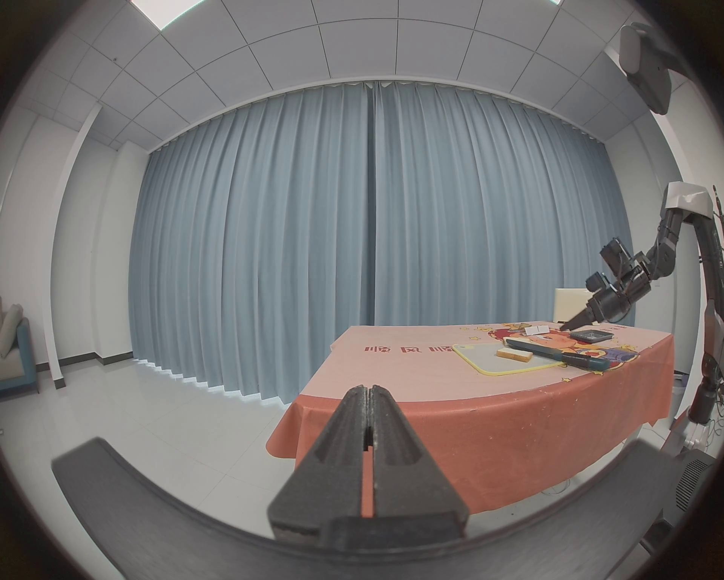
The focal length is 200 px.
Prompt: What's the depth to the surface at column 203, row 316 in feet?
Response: 4.5 ft

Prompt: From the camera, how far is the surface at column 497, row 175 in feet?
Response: 4.0 ft

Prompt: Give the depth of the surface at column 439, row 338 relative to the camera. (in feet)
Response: 1.9 ft

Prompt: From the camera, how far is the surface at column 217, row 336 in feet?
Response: 4.5 ft

